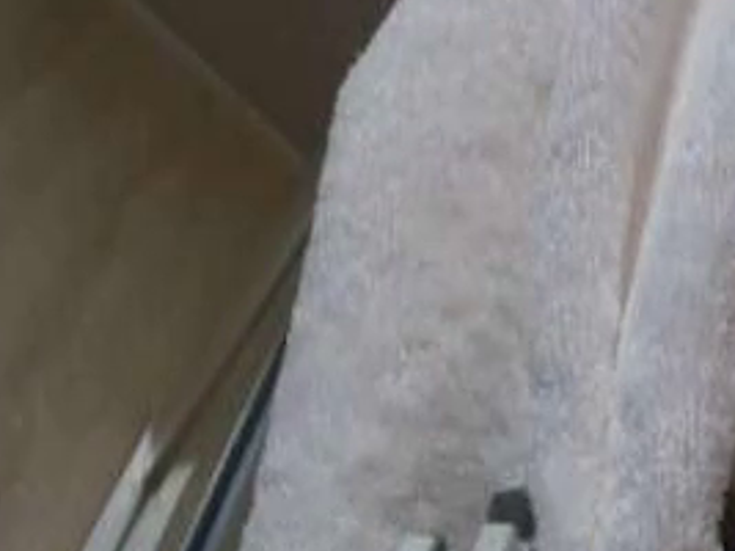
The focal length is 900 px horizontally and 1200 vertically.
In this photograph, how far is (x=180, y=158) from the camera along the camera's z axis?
1031 millimetres

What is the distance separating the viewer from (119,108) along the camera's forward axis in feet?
3.358

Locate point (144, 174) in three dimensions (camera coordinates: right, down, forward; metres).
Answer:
(-0.221, -0.079, 1.000)

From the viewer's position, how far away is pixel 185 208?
1.006m

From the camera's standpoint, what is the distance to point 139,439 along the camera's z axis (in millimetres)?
866

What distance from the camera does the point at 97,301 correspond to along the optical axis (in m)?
0.910

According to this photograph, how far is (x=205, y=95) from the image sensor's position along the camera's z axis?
3.556 ft

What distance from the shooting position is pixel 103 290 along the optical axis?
0.919 m

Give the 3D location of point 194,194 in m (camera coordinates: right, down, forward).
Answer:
(-0.175, -0.065, 1.016)

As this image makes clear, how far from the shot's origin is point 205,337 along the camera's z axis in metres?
0.945

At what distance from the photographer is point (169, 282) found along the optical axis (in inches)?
37.69
